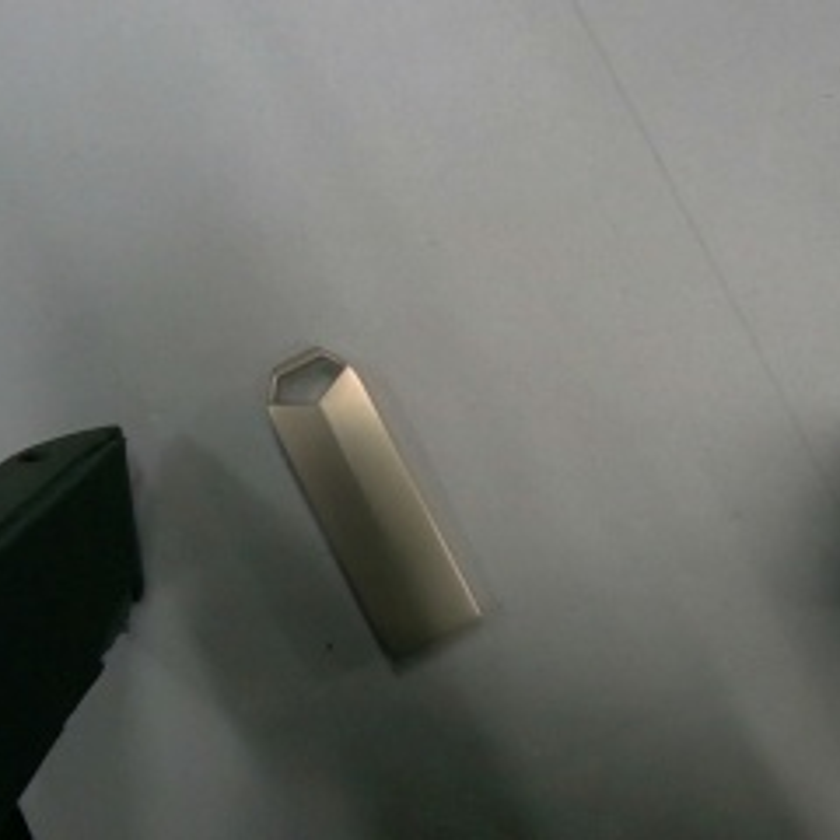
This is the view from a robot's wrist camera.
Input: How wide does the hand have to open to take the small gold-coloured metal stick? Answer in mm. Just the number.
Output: 13
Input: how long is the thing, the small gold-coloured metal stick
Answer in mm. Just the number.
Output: 40
